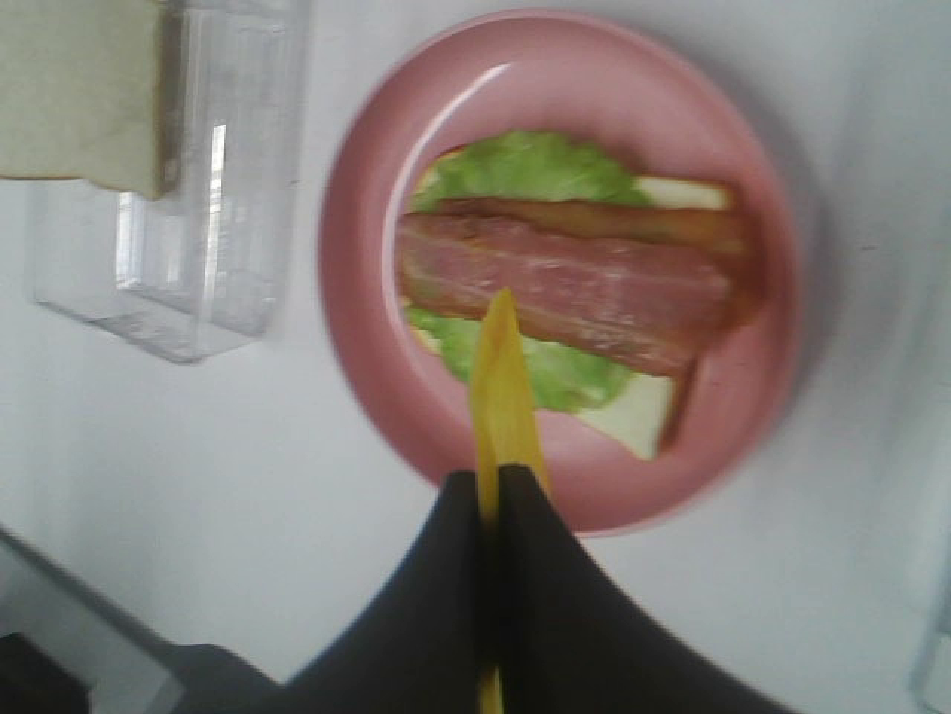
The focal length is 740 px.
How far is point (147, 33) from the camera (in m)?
0.392
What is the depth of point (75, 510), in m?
0.509
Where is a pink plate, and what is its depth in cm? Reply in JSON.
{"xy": [580, 75], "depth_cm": 30.1}
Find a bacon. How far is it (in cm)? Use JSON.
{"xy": [645, 305], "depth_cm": 26.8}
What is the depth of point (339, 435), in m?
0.390
